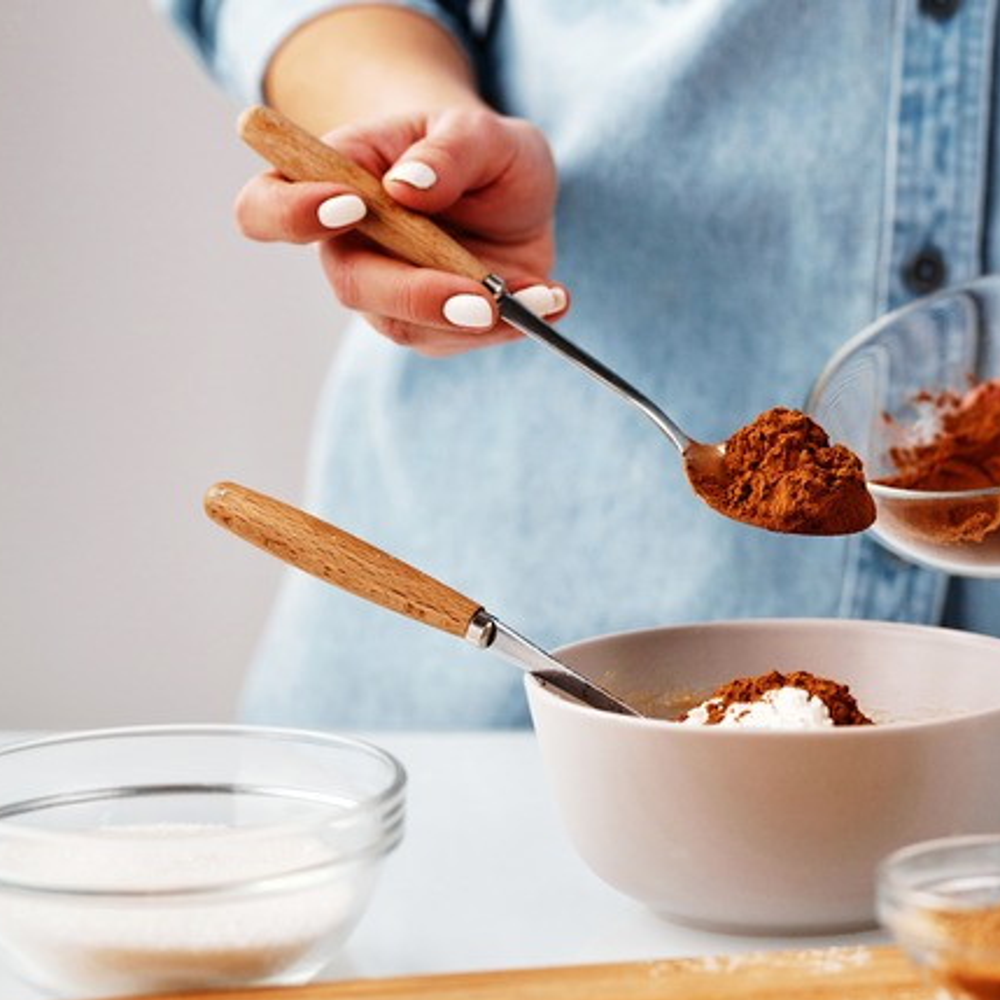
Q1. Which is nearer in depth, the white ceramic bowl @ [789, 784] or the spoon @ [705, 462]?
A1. Pretty sure it's the white ceramic bowl.

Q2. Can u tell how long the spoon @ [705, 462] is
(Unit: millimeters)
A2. That's around 210 millimeters.

